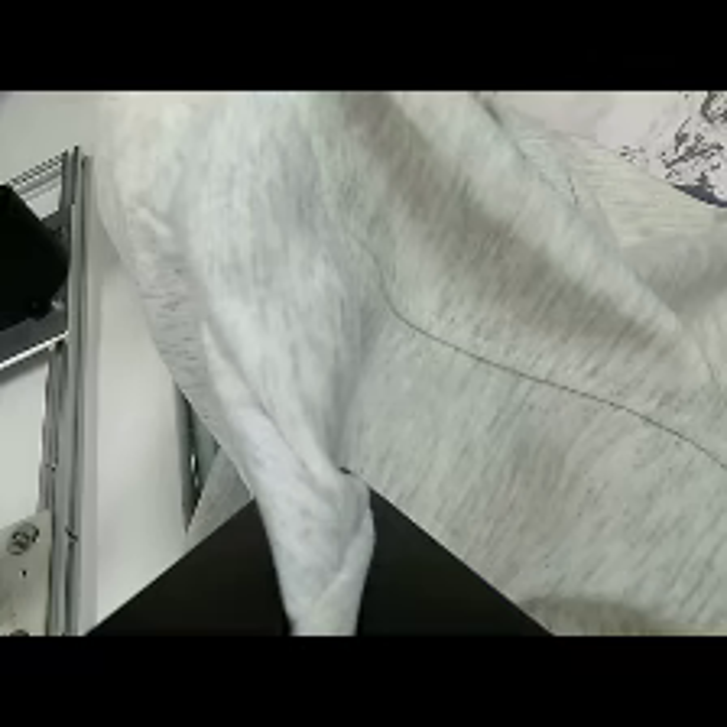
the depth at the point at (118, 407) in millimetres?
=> 581 mm
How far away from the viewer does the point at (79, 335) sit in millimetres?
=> 650 mm
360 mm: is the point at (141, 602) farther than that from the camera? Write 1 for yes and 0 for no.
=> 0
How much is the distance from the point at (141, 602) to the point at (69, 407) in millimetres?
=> 482 mm
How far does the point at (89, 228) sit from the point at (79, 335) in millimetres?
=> 168 mm
